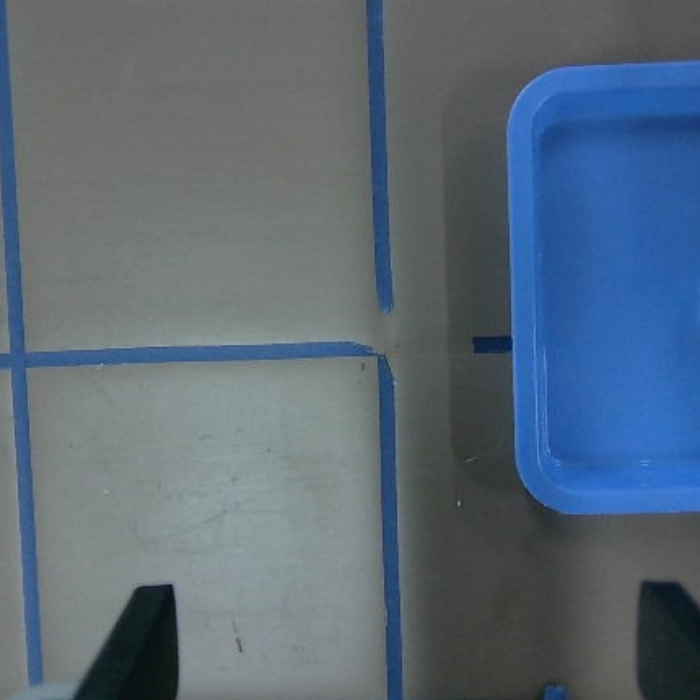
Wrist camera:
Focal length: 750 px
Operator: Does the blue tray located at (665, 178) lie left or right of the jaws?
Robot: Right
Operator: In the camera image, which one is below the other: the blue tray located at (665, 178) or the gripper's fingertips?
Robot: The gripper's fingertips
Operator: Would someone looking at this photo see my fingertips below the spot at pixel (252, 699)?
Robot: No
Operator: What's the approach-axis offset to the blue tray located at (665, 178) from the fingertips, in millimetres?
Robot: Roughly 327 millimetres
